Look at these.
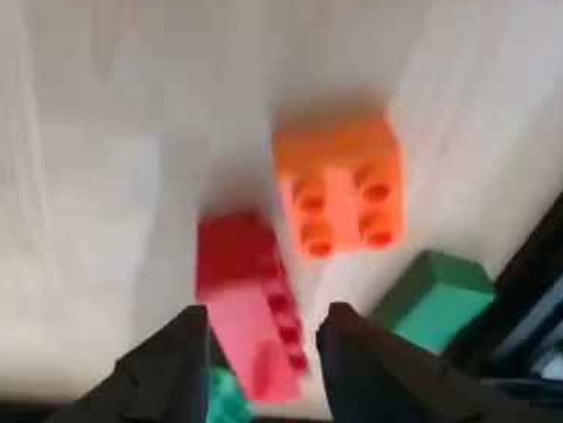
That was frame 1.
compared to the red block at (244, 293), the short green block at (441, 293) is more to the right in this shot.
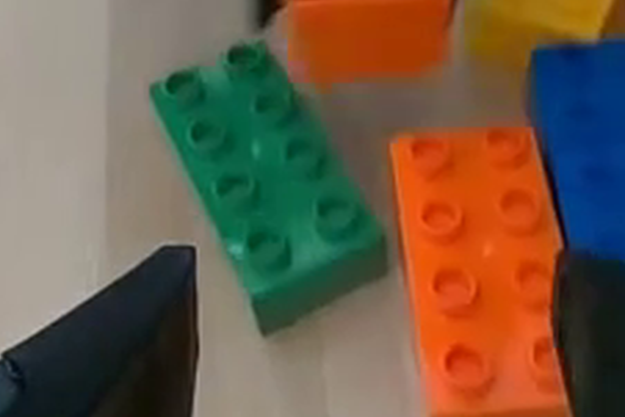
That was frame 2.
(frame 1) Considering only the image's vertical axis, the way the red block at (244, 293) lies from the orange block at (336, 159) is down.
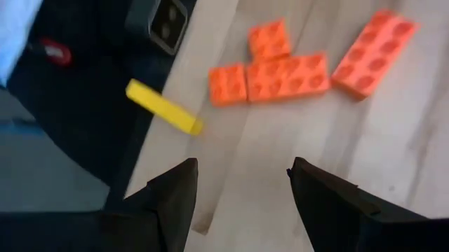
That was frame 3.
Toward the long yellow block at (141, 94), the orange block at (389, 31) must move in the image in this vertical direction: down.
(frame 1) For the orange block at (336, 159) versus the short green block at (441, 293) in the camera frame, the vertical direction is up.
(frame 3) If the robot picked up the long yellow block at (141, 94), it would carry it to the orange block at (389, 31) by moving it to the right in the frame.
